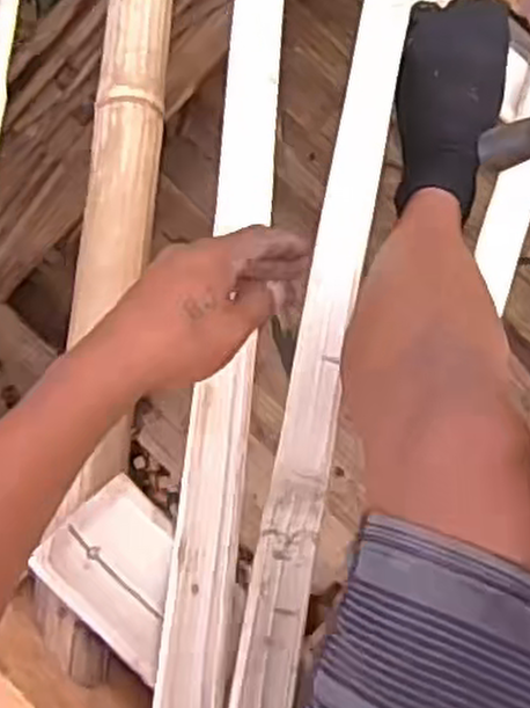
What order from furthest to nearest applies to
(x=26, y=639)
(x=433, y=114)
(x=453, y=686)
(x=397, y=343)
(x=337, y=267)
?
(x=433, y=114) > (x=337, y=267) > (x=26, y=639) > (x=397, y=343) > (x=453, y=686)

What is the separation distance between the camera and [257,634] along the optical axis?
1.920 feet

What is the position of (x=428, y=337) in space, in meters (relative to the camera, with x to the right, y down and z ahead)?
(0.092, -0.010, 0.498)

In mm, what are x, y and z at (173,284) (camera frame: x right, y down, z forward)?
(-49, -37, 466)

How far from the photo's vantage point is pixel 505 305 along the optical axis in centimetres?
69.5

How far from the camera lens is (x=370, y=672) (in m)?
0.424

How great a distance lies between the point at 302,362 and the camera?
0.644 meters

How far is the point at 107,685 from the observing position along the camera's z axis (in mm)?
591

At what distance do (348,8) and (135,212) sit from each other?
0.916ft

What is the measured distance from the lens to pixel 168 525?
0.595 m

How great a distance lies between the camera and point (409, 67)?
752 millimetres

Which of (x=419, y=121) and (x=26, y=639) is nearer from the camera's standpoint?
(x=26, y=639)

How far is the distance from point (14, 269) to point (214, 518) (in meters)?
2.415

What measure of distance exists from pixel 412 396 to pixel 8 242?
8.279 ft

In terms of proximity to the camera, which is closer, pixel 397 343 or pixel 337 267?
pixel 397 343

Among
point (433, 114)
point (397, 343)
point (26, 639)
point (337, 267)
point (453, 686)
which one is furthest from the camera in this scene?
point (433, 114)

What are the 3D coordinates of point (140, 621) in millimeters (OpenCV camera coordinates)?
(-79, 167, 583)

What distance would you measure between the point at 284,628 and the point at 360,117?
0.398 m

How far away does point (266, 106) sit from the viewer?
0.689 meters

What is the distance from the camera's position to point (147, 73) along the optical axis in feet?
2.322

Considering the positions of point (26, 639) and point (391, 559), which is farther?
point (26, 639)

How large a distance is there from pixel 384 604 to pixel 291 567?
188mm

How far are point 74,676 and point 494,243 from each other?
436 mm
